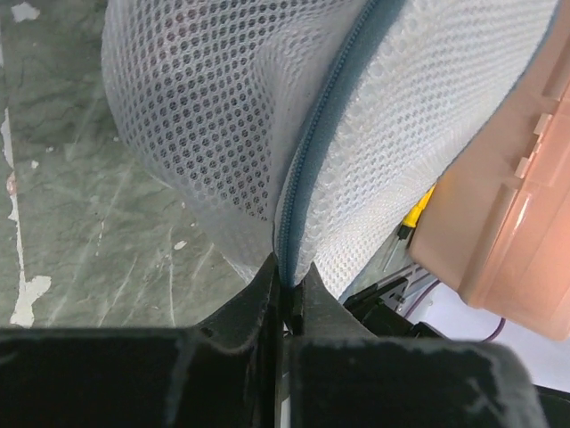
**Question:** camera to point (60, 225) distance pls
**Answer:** roughly 19 centimetres

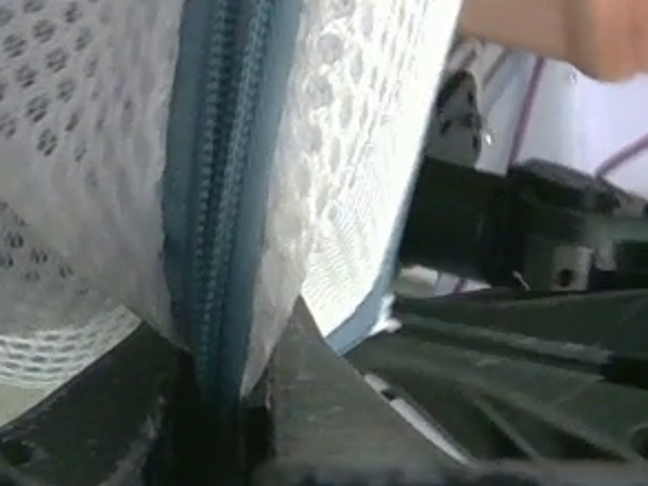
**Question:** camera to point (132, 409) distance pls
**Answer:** roughly 9 centimetres

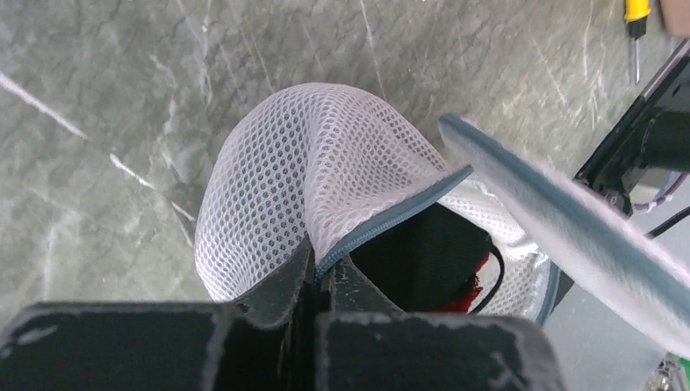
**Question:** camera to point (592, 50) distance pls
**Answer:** roughly 35 centimetres

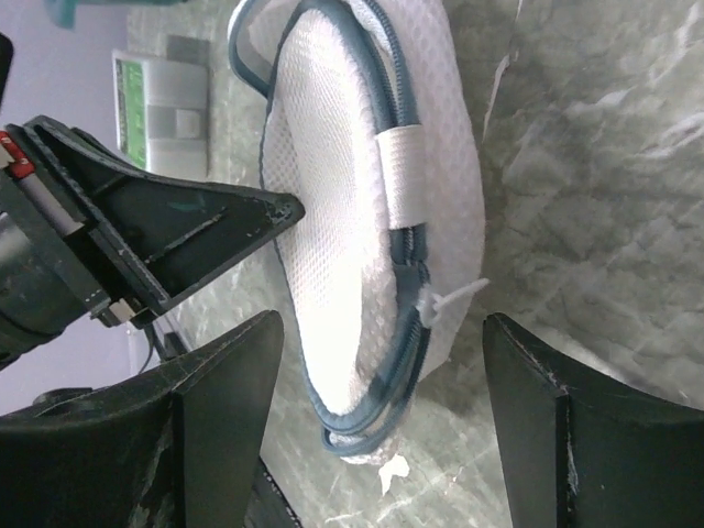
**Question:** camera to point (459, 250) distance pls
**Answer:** roughly 13 centimetres

